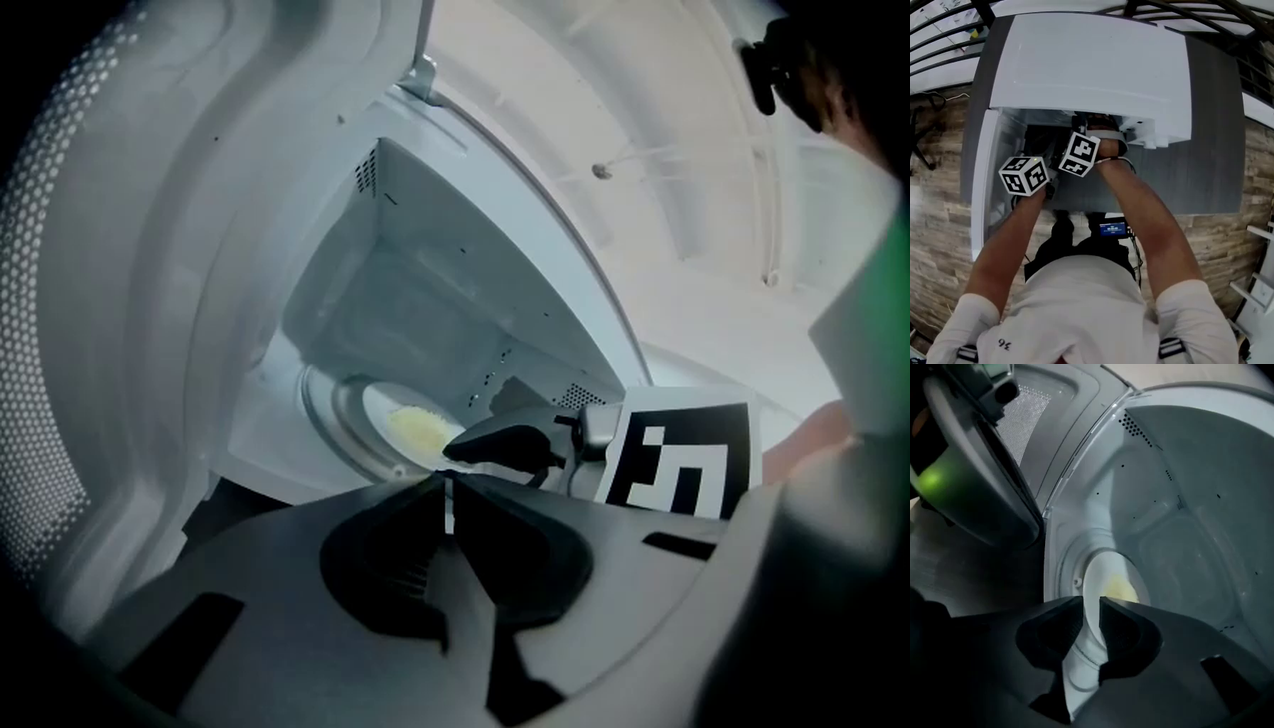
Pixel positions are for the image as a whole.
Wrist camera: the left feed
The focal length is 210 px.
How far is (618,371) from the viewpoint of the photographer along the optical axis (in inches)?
6.24

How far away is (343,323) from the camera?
1.013 feet

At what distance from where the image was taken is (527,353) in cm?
34.5

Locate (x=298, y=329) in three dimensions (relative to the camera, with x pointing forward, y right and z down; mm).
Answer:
(201, -167, -42)

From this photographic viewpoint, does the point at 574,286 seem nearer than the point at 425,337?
Yes

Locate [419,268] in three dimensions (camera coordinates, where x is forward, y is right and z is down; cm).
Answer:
(31.6, -5.2, -15.4)

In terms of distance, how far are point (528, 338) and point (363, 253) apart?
0.905 feet

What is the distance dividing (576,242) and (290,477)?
0.745 feet

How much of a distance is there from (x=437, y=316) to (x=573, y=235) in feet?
0.906

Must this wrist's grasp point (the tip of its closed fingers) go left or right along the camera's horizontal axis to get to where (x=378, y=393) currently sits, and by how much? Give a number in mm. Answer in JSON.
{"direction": "left", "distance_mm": 93}

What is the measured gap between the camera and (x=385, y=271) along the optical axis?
307 mm

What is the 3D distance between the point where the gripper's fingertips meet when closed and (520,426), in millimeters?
65

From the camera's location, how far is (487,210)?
84mm

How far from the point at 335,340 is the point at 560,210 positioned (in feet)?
1.049

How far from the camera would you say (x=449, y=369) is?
0.394 meters

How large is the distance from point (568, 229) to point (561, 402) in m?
0.210

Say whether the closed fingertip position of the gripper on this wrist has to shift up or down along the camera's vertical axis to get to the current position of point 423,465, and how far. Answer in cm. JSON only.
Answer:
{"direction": "down", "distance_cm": 3.6}

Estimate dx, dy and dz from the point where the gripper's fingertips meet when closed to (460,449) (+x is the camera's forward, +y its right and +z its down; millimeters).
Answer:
(68, -1, 17)

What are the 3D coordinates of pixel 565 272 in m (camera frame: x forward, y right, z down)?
(0.106, 0.062, -0.053)

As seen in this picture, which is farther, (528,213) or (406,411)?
(406,411)

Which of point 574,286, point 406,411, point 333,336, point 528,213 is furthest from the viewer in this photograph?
point 333,336

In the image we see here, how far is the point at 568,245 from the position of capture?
3.92 inches

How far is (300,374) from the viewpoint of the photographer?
185 millimetres

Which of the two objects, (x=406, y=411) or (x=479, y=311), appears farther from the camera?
(x=479, y=311)

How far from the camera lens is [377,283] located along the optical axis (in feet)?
1.018

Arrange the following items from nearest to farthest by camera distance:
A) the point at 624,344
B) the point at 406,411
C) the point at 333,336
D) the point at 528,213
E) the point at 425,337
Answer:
the point at 528,213 < the point at 624,344 < the point at 406,411 < the point at 333,336 < the point at 425,337

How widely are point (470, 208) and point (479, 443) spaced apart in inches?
6.37
